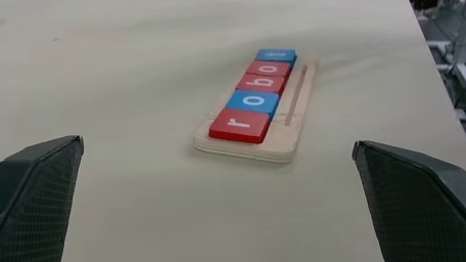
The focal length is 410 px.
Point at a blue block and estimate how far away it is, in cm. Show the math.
Pixel: (263, 102)
Endpoints: (230, 97), (276, 106)
Size in the image = √((276 − 230)² + (106 − 97)²) = 47 px
Physical size ≈ 3.3 cm
Depth = focal length × physical size / size in the image = 410 × 3.3 / 47 = 28.8 cm
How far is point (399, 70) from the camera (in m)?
0.34
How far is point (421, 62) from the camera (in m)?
0.35
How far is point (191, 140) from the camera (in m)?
0.26
